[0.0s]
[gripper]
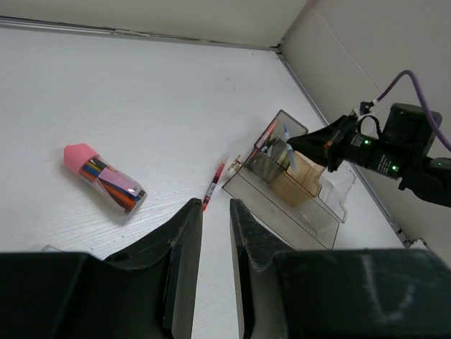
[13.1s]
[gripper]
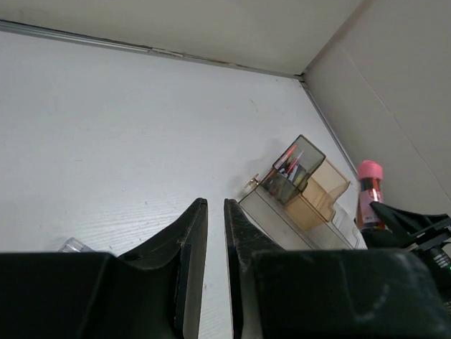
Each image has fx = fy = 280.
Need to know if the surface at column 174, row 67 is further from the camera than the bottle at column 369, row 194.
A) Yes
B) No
A)
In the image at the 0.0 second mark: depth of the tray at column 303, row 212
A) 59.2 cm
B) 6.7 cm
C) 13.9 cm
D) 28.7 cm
A)
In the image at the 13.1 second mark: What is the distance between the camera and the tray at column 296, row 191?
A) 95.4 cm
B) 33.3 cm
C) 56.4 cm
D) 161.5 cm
C)
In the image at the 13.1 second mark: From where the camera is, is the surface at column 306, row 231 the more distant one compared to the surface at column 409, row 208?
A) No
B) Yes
A)
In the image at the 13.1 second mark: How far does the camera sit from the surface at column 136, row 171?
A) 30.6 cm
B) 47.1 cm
B)
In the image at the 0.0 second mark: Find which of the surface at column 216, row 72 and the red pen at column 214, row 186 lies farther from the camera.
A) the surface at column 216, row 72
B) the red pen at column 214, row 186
A)
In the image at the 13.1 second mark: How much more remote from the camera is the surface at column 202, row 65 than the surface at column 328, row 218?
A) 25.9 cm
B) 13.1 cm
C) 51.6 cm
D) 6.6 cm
B)
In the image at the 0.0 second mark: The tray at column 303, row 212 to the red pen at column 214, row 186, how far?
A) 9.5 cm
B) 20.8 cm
B)
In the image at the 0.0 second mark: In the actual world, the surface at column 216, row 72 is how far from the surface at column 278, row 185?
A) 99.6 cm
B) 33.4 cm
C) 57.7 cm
B)
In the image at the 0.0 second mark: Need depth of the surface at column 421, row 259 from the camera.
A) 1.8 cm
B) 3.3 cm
B)
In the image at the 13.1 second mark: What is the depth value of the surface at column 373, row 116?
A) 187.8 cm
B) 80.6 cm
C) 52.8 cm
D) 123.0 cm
B)
